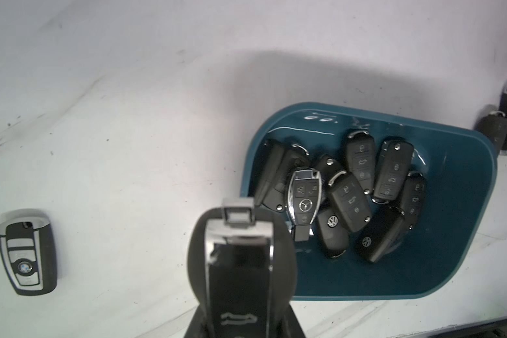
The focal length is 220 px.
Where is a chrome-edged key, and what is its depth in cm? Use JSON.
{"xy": [303, 196], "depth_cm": 21.6}
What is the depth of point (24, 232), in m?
0.200
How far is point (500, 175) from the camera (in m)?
0.290
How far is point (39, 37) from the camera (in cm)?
17.4
